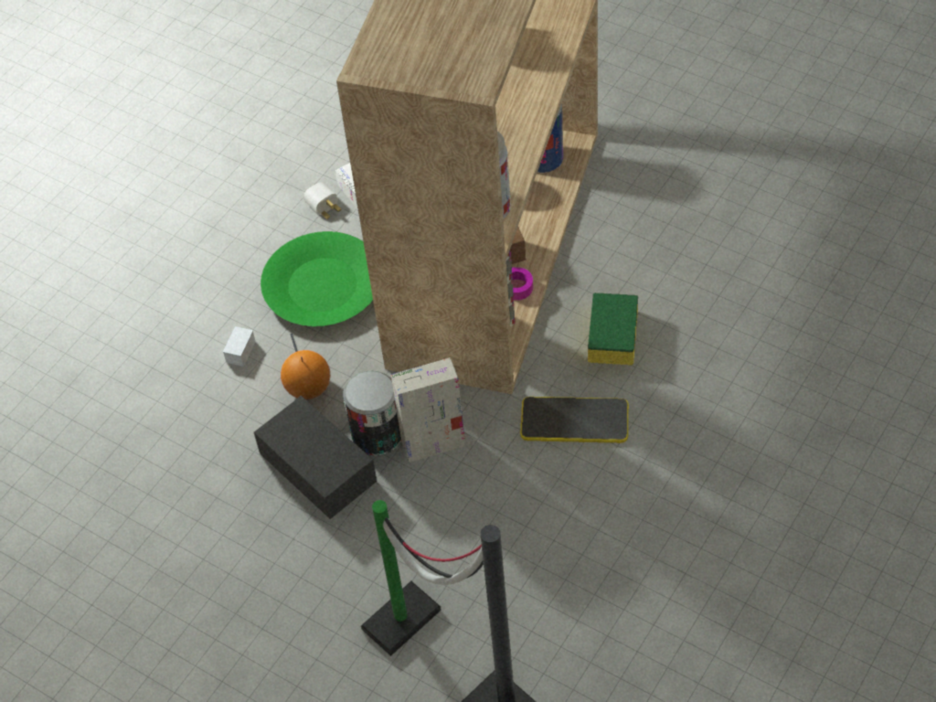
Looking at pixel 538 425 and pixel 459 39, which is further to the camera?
pixel 538 425

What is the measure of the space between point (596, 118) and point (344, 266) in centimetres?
47.1

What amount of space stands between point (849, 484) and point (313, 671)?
76.9cm

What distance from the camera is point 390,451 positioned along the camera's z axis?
2.399 m

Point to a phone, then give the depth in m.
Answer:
[574, 420], 2.409 m

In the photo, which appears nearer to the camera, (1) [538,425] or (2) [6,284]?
(1) [538,425]

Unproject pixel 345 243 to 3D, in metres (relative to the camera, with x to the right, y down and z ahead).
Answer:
(-0.189, -0.166, 2.623)

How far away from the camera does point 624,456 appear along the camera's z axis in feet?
7.799

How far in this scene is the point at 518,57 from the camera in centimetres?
244.2

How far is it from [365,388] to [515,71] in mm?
503

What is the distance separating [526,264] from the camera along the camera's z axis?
2.580m

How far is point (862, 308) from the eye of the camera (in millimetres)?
2507

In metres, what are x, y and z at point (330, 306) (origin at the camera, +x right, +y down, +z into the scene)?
(-0.207, -0.067, 2.565)

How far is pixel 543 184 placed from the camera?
105.35 inches

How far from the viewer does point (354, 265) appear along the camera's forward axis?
2.607 metres

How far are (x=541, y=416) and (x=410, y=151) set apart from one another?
1.642 feet

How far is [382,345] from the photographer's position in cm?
244.7
